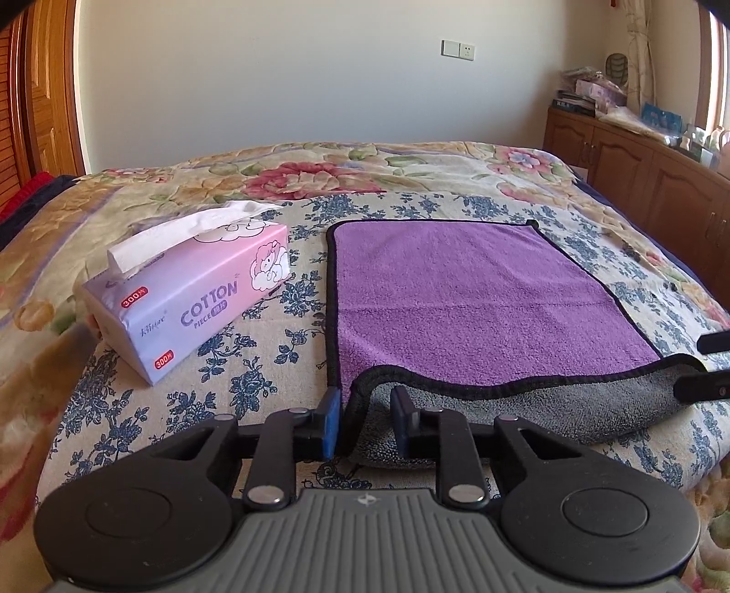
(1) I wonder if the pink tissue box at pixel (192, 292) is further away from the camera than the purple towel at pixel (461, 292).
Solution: No.
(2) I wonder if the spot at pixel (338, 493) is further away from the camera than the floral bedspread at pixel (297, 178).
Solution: No.
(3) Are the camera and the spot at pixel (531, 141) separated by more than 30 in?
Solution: Yes.
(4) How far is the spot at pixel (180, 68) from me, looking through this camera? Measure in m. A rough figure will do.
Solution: 1.08
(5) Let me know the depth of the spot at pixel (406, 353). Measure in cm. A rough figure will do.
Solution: 23
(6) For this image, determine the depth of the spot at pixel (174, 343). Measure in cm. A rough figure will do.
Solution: 20
